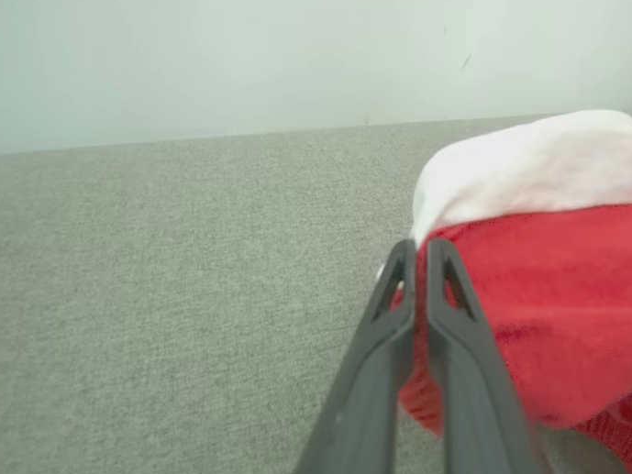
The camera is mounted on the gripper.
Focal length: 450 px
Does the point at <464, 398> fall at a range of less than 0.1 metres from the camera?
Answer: Yep.
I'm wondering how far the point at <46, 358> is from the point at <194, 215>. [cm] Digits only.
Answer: 9.1
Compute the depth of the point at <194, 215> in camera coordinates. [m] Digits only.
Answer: 0.247
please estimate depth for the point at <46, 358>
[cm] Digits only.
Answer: 18.0
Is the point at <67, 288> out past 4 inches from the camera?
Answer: Yep.
